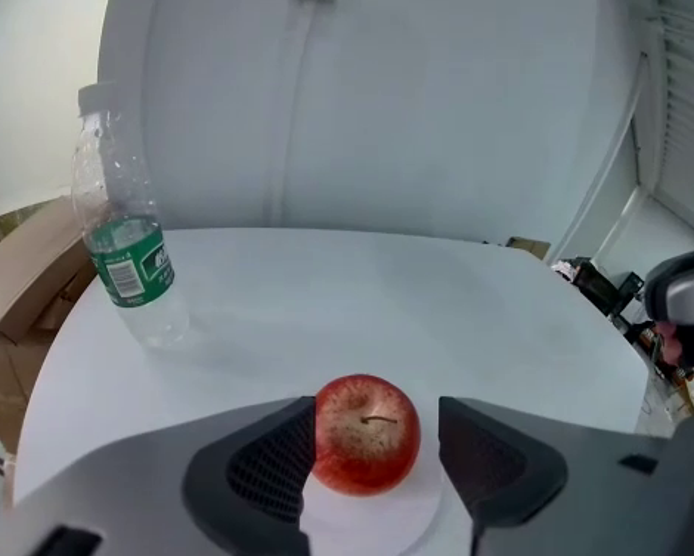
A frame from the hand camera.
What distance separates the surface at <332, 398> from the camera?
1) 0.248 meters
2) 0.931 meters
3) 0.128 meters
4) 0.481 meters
3
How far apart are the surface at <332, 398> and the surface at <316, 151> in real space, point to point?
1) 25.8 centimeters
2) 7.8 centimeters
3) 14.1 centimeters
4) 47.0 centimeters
4
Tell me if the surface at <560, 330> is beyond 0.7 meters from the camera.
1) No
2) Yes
1
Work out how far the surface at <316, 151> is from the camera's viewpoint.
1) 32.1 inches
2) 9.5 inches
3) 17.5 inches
3
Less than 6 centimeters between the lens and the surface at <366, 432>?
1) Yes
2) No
2
